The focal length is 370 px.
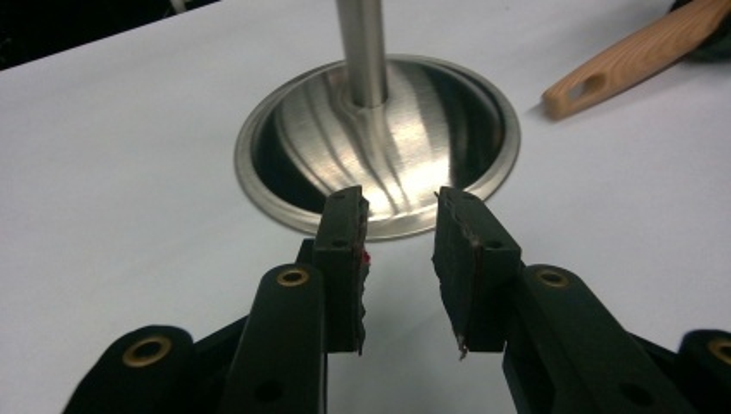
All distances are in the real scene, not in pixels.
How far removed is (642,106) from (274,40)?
0.777 feet

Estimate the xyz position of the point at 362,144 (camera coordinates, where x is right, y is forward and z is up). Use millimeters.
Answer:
(0, 180, 30)

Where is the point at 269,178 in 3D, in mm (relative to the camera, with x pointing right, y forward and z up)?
(-44, 176, 13)

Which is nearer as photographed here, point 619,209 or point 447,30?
point 619,209

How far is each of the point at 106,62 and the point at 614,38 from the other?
358 mm

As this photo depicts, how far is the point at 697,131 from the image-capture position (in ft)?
0.563

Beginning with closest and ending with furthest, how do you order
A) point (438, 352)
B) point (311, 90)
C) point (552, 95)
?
point (438, 352)
point (552, 95)
point (311, 90)

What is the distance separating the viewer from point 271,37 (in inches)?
11.10

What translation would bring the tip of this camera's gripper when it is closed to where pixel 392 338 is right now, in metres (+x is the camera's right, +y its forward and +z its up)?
(-0.001, 0.014, -0.038)

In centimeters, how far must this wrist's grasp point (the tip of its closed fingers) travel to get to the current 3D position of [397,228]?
4.0

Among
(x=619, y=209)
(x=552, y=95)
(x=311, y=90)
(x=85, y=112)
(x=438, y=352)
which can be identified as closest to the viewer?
(x=438, y=352)

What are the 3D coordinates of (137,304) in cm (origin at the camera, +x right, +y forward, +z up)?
(-8.9, 14.5, -3.8)

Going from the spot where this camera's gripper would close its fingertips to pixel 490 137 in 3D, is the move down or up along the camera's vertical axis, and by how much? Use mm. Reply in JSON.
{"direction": "up", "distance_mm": 40}

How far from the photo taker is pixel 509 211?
15.4 cm

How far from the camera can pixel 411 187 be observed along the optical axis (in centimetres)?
16.3

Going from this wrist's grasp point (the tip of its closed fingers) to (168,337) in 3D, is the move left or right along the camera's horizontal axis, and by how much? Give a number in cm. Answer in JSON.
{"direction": "left", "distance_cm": 4.1}

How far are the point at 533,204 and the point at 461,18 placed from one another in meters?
0.176

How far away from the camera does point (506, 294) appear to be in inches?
2.89

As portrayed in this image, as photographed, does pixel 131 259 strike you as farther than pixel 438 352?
Yes

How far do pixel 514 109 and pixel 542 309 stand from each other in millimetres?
159

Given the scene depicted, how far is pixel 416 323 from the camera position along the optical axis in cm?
12.9

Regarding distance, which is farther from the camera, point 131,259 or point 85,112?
point 85,112

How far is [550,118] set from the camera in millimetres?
189

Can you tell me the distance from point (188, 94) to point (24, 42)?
5.319ft

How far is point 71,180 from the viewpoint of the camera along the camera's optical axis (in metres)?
0.198

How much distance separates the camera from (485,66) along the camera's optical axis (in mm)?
225
